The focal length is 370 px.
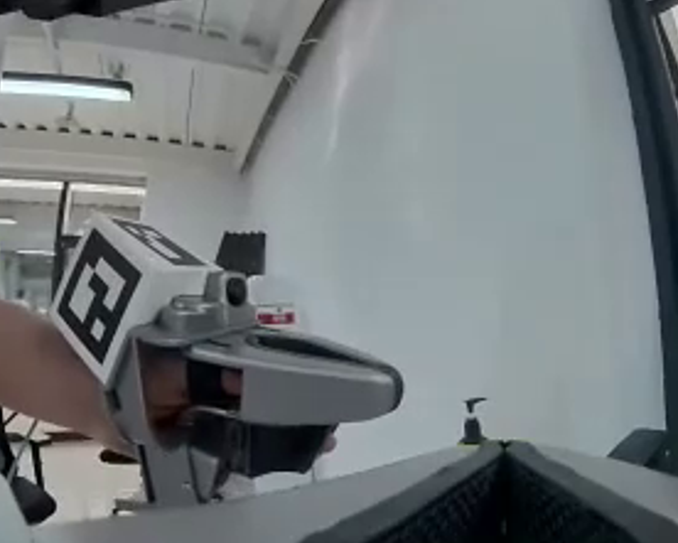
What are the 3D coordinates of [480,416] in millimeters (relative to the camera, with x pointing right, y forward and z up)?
(288, 746, -326)

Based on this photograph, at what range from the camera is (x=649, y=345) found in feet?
1.682

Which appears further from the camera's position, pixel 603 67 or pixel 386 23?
pixel 386 23

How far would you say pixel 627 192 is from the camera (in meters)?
0.541

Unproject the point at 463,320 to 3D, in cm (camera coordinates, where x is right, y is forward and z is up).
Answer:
(27.4, 81.1, -11.5)

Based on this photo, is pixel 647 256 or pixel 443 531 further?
pixel 647 256

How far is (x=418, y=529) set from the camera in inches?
2.80

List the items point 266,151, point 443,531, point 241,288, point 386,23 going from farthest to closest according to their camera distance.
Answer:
point 266,151
point 386,23
point 241,288
point 443,531

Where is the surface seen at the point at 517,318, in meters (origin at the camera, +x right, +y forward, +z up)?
(0.336, 0.657, -0.095)

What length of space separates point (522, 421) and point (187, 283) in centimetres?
66.1

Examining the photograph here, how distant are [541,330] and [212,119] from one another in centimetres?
362.2

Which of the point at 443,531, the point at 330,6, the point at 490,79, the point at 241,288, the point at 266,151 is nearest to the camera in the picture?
the point at 443,531

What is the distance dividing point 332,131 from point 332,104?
159mm

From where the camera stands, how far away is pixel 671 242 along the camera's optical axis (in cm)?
50.6

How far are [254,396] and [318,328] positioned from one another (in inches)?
63.60

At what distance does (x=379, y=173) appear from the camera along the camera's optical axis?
124.5 centimetres

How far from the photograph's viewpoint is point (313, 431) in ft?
0.720

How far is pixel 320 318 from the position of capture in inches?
68.93

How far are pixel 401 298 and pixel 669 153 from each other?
2.614 feet

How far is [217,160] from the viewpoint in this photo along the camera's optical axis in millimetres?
4100

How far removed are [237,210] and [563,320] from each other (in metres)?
3.877

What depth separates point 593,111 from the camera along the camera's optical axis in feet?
1.788

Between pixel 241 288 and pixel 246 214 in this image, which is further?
pixel 246 214
